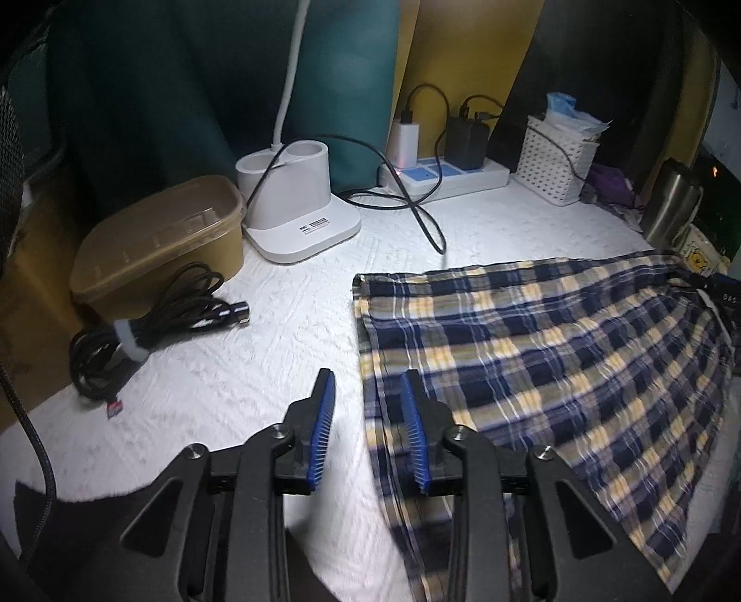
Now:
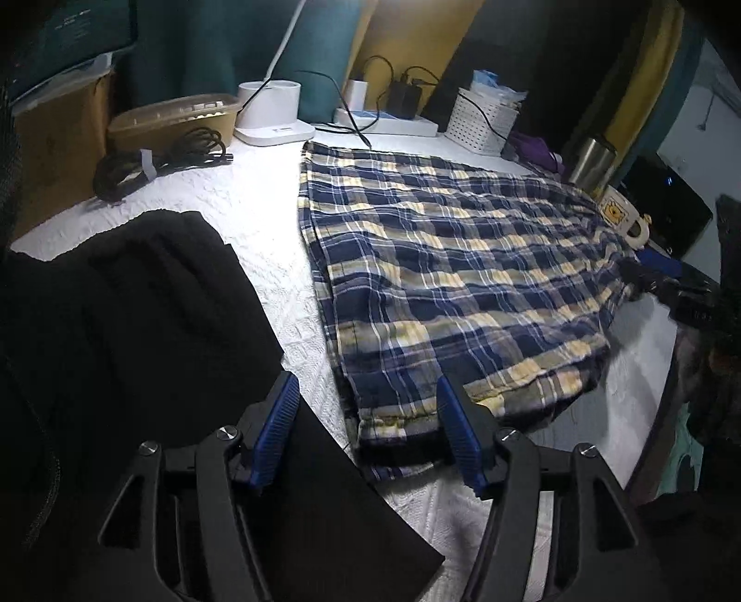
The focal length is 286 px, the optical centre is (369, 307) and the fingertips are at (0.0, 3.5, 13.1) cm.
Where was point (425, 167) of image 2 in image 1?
[528, 287]
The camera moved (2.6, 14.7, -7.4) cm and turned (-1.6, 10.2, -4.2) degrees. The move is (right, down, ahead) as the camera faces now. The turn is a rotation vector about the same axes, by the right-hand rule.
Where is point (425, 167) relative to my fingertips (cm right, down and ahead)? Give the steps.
Match in image 1: (528, 287)
Lens distortion: too large to triangulate
Depth ≈ 29.7 cm
Right of the camera ≈ 6.5 cm
Down from the camera ≈ -16.0 cm
From the fingertips = (right, down, depth) − fingertips = (6.5, -16.0, 29.7) − (0.0, 3.5, 13.1) = (6.5, -19.5, 16.6) cm
Would closing now pinch that exact spot? no
